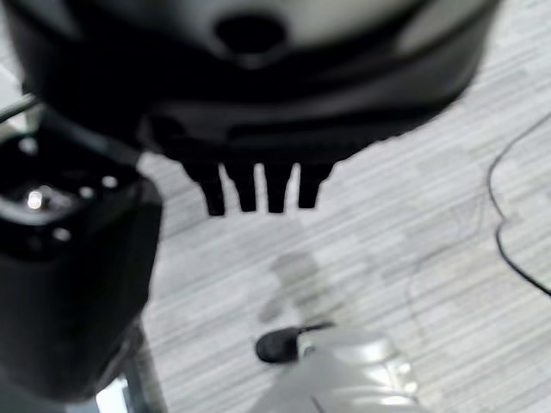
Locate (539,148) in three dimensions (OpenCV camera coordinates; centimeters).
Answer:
(62.6, -15.8, 60.4)

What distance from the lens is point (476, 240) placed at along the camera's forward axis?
1.925ft

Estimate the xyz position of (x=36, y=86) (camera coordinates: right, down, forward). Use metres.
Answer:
(-0.048, -0.026, 0.052)

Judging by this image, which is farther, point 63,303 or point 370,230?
point 370,230

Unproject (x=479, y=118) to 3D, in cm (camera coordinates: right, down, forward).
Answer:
(51.1, -24.1, 64.3)

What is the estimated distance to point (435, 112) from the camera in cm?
6.8

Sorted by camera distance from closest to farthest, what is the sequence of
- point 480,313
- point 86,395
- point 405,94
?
point 405,94 < point 86,395 < point 480,313

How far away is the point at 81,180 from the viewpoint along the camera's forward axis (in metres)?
0.064

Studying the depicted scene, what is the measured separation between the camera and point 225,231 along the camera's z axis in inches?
25.75

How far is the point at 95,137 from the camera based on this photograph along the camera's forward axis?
0.065 m

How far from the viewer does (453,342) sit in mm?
555

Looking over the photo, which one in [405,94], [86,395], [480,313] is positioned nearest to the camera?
[405,94]

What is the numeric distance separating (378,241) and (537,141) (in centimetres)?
44.7

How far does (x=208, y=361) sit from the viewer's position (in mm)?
590

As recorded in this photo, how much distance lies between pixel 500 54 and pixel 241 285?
0.886 metres

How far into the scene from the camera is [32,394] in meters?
0.077

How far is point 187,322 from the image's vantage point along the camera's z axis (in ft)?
2.024

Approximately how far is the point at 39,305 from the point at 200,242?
0.610 metres

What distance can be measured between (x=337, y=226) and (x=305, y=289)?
171 millimetres

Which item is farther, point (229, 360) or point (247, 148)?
point (229, 360)

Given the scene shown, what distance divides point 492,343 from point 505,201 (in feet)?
1.037

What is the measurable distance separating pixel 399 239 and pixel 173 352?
1.937 ft

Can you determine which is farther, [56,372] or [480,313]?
[480,313]
